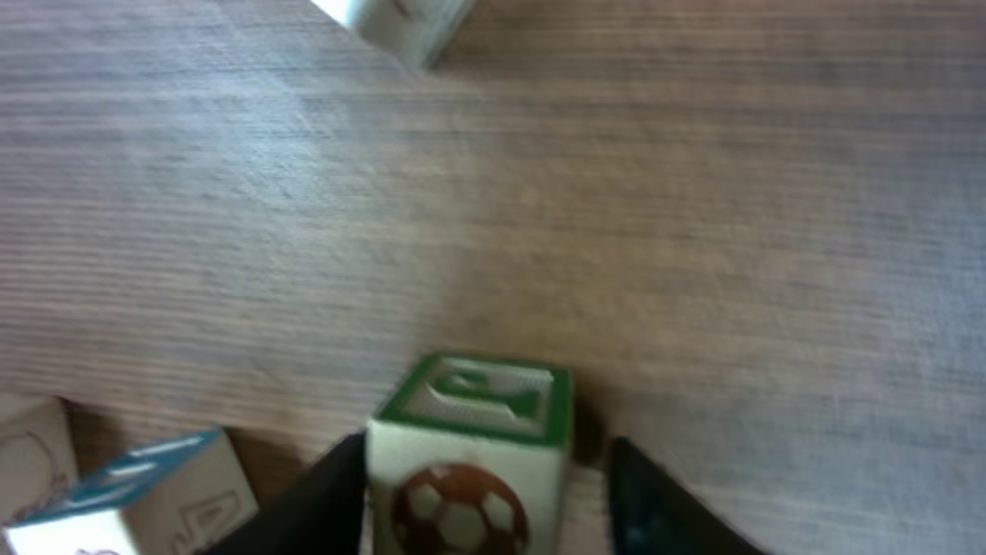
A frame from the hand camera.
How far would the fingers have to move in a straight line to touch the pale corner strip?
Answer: Around 75 mm
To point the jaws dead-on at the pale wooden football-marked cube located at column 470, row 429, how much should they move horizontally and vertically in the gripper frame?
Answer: Left by 2 mm, then up by 19 mm
